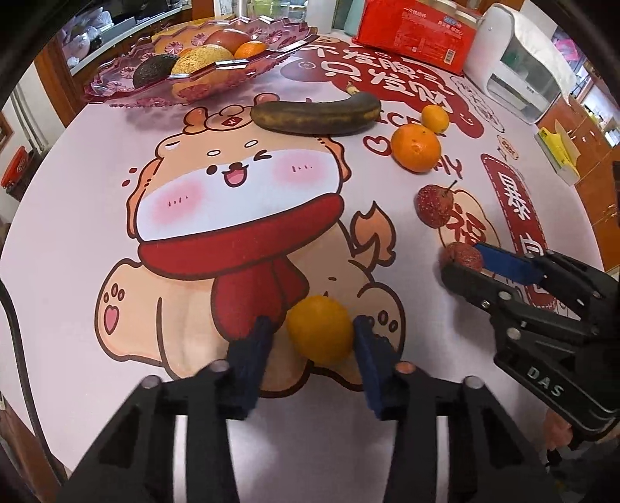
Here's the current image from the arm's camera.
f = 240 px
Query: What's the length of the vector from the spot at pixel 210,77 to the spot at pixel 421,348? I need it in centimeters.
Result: 24.4 cm
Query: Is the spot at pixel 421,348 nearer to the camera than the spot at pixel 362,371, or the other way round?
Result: The spot at pixel 362,371
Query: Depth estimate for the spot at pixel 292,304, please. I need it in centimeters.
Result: 13.5 cm
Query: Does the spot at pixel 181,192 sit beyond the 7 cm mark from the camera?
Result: Yep
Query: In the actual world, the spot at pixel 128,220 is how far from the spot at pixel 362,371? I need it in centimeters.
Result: 18.4 cm
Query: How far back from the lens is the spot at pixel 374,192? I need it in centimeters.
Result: 17.1 cm
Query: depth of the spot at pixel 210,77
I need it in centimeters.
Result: 13.0 cm
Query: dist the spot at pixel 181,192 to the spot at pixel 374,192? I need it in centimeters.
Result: 14.6 cm
